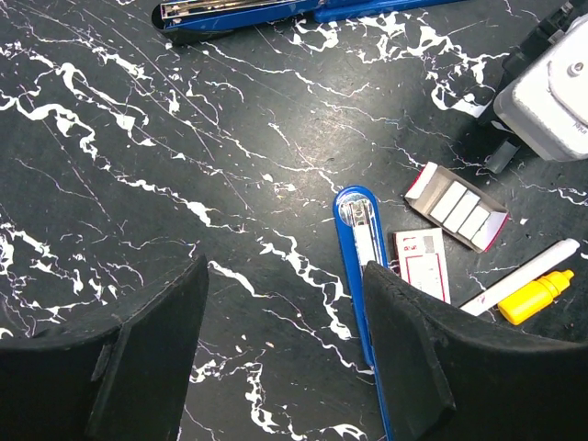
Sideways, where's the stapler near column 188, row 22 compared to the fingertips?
Approximately 8.3 centimetres left.

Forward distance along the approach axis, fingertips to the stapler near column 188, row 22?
Approximately 24.0 centimetres.

